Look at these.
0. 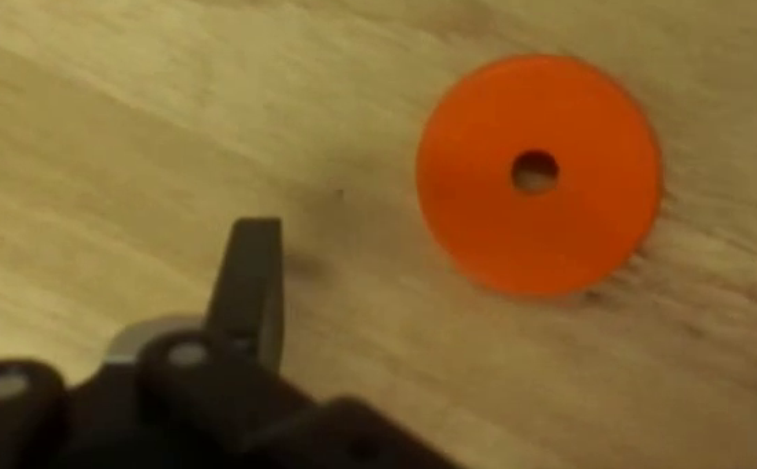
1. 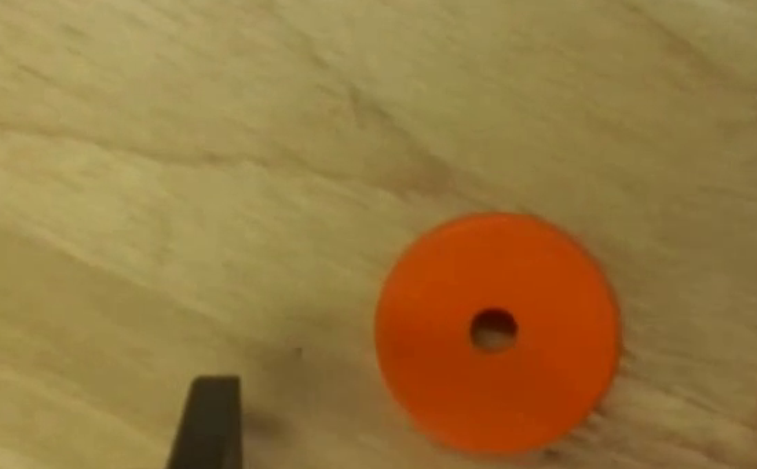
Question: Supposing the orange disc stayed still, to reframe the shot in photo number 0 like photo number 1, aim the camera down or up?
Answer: Up.

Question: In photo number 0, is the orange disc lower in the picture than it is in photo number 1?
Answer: No.

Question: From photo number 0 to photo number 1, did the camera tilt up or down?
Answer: Up.

